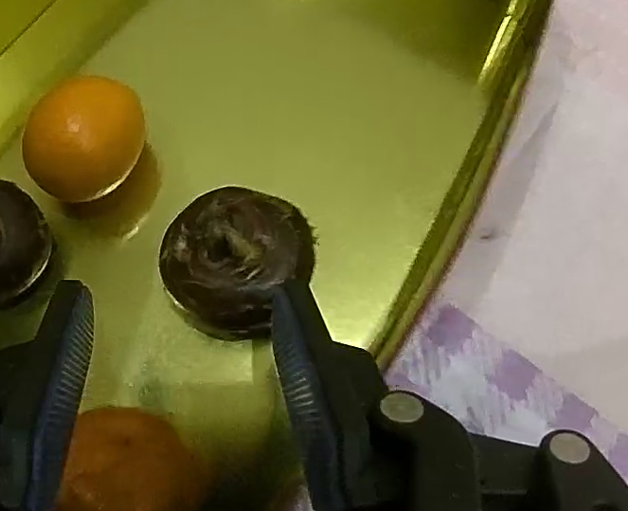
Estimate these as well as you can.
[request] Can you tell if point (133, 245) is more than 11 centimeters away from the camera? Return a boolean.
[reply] true
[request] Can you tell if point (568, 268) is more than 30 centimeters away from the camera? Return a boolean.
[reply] false
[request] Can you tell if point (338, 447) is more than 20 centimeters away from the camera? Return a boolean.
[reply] false
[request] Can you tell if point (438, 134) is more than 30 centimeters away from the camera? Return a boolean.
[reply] false
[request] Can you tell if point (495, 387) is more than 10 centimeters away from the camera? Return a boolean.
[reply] true
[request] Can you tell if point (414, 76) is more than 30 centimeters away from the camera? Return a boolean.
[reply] false
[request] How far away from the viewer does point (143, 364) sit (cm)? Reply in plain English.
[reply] The camera sees point (143, 364) at a depth of 16.2 centimeters.
